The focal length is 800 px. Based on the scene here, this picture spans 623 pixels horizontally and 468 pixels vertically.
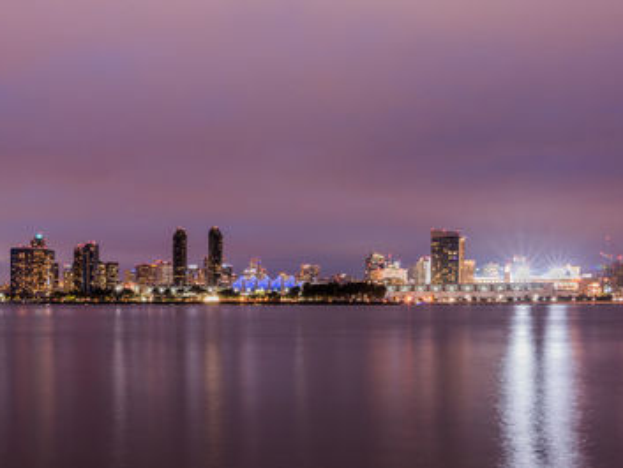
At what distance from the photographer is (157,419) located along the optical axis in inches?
658

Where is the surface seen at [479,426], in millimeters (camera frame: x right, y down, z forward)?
(3211, 3852, 17110)

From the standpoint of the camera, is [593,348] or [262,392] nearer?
[262,392]

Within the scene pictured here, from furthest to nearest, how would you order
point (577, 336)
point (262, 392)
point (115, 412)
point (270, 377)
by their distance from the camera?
point (577, 336), point (270, 377), point (262, 392), point (115, 412)

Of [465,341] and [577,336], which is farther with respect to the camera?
[577,336]

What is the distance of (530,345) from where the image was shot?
162ft

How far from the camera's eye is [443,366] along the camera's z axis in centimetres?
3251

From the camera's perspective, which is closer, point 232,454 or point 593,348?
point 232,454

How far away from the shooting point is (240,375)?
87.9 feet

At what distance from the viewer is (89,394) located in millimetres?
20515

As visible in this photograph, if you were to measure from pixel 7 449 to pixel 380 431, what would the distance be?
7.16 meters

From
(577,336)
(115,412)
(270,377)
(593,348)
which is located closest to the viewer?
(115,412)

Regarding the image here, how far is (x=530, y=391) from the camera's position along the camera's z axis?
947 inches

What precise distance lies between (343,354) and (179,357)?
836 cm

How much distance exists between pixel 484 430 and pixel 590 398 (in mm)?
7389

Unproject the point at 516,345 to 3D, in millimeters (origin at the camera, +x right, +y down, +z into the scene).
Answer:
(11140, 6311, 48897)

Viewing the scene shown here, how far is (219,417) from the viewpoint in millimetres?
17161

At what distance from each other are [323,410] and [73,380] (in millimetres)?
9180

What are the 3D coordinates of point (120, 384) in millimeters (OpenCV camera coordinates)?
(-5687, 4518, 23401)

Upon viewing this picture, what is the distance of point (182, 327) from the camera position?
2887 inches

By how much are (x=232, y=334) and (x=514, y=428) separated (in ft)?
144

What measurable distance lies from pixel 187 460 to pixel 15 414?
238 inches

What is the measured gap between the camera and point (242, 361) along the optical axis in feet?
109
